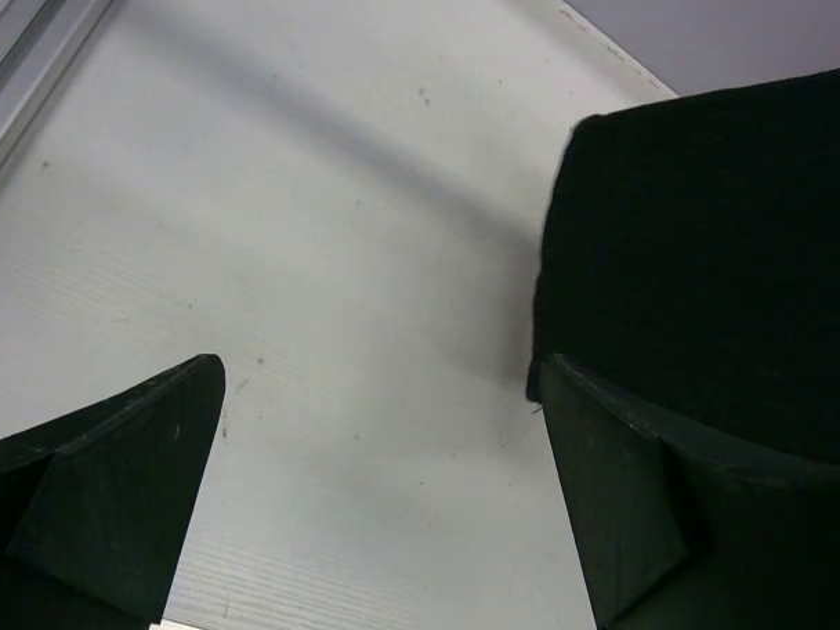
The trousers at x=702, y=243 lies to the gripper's right.
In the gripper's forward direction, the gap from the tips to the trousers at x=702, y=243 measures 5.7 in.
